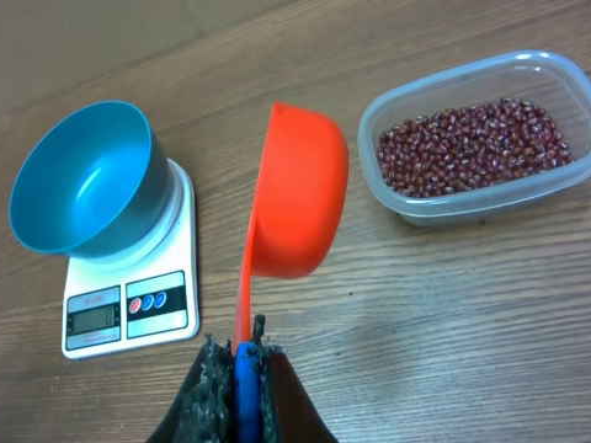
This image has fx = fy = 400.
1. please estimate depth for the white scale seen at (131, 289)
400 mm
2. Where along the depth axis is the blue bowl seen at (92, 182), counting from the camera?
461 mm
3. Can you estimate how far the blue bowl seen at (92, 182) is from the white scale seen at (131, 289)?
143 mm
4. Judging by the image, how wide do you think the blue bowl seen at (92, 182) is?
168 mm
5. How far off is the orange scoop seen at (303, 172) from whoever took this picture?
116 mm
